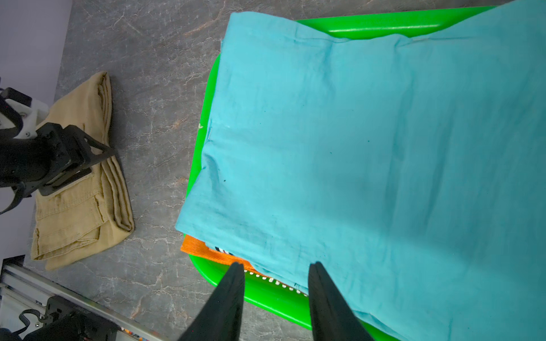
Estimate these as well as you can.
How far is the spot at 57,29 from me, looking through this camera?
Close to 0.496 m.

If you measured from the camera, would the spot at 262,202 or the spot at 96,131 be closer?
Going with the spot at 262,202.

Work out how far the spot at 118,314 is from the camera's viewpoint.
Estimated at 0.352 m.

